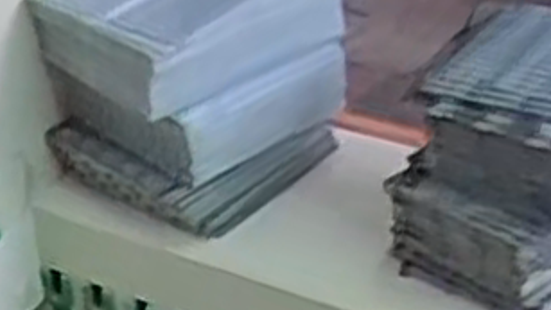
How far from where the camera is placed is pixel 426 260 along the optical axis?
0.73 metres

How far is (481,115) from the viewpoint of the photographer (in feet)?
2.11

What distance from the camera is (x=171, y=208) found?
766mm

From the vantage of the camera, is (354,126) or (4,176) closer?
(4,176)

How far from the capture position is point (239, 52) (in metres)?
0.72

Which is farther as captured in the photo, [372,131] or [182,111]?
[372,131]

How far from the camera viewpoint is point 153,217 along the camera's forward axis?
2.552 feet

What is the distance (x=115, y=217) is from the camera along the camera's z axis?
0.78 m

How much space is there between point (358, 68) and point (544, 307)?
2270 millimetres

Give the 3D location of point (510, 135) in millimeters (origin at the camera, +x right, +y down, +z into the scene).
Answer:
(115, -9, 629)

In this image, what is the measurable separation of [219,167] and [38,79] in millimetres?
128

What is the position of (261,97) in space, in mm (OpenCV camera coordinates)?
(-9, -35, 759)

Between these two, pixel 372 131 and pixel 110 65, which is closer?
pixel 110 65

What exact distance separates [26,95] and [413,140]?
0.883ft

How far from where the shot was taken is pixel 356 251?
2.499ft

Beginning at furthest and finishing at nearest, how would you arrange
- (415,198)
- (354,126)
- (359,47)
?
(359,47) > (354,126) > (415,198)

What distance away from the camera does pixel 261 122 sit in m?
0.77

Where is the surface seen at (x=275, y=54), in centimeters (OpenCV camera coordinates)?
(0.0, -6.0, 74.5)

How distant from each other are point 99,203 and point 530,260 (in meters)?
0.28

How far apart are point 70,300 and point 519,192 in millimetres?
322

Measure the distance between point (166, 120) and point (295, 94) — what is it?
4.08 inches

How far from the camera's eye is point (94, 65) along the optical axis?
2.388 ft

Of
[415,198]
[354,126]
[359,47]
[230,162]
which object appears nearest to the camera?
[415,198]
